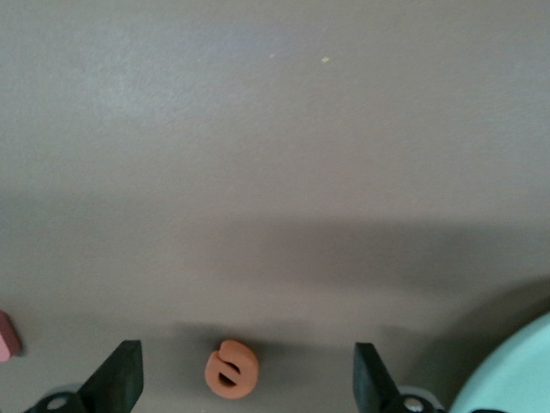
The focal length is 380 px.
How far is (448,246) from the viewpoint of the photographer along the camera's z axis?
0.570ft

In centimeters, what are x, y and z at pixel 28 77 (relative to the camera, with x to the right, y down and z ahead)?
(-11.5, -6.0, 17.5)

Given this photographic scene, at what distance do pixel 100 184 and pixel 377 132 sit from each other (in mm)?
132

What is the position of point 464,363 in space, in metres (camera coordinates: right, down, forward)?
(0.092, 0.076, 0.179)

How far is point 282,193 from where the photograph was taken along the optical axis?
17.5cm

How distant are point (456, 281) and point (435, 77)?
9.4 centimetres

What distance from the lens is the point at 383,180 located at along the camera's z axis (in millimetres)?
172

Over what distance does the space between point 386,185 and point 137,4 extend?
139mm

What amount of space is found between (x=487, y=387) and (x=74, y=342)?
20.0 centimetres

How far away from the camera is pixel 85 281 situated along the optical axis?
0.18m

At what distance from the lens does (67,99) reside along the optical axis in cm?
17.5

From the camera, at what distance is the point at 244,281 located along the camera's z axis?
0.592 ft

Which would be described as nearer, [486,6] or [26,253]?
[486,6]

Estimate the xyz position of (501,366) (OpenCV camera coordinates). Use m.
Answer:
(0.102, 0.072, 0.165)

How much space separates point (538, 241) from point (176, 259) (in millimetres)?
170

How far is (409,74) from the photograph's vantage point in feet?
0.55

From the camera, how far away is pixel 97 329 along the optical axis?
7.34 inches

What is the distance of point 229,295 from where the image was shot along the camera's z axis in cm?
18.2

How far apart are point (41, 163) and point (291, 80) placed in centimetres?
12.5
